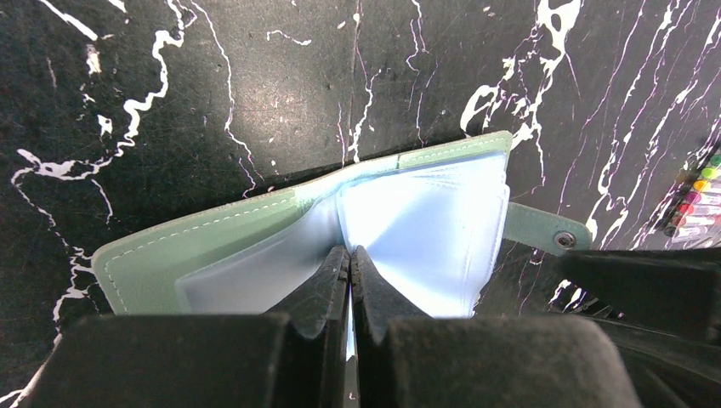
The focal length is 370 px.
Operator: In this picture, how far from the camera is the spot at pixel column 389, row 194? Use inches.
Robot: Roughly 5.4 inches
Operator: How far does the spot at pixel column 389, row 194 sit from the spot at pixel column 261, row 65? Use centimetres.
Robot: Roughly 6.4 centimetres
